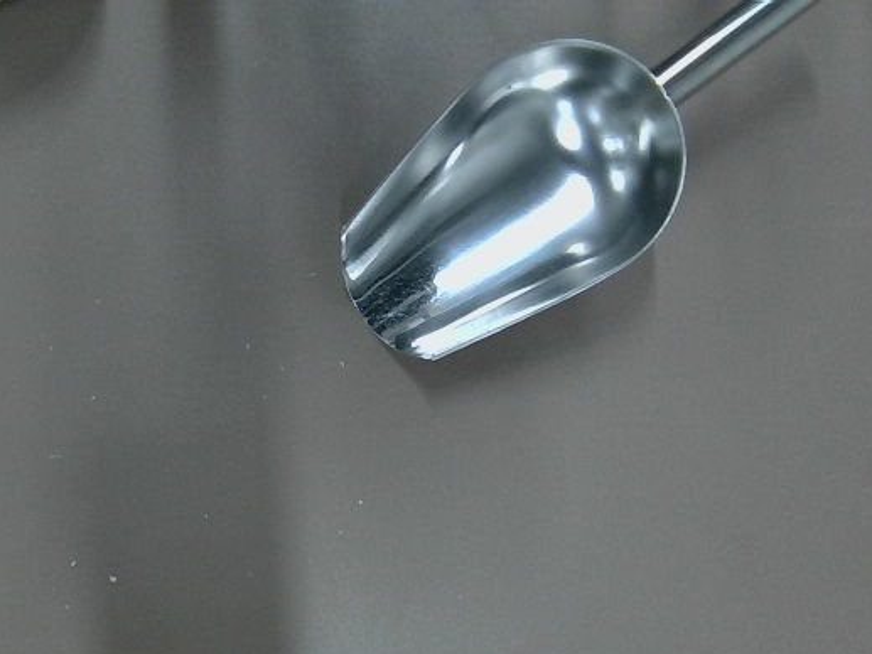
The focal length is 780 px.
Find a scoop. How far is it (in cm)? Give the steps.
Position in the image: (518, 201)
Edges: (495, 68), (661, 234)
Size in the image = sqrt((661 - 495)^2 + (234 - 68)^2) = 235 px
Real size ≈ 9.6 cm
Depth = focal length * real size / size in the image = 780 * 9.6 / 235 = 31.9 cm
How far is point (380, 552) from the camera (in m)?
0.35
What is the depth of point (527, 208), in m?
0.32
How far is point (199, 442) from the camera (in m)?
0.35
